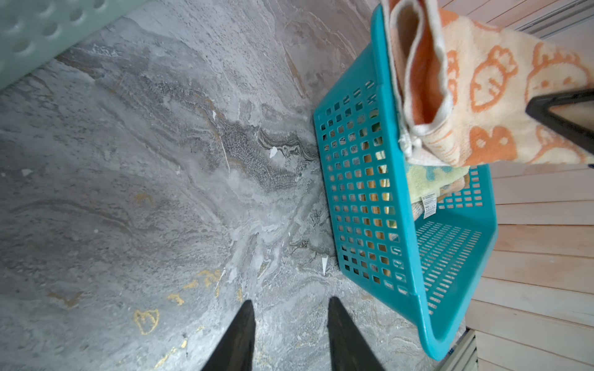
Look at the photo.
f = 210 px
Say the depth of pixel (490,298). [centimeters]

57.2 centimetres

How far from the camera would you say pixel (400,208) is in centimeters?

15.4 centimetres

Quick one: pixel (128,338) or pixel (241,128), which is farther out from the camera?

pixel (241,128)

Pixel (493,131) is how far from pixel (400,208) in centimeters?

15.2 centimetres

What is the true 3D distance from pixel (241,128) to pixel (128,338) in centimeters?

16.0 centimetres

When you look at this photo, can you tell me which of the two, pixel (529,84) or pixel (410,26), is positioned farther away from the camera that took it?

pixel (529,84)

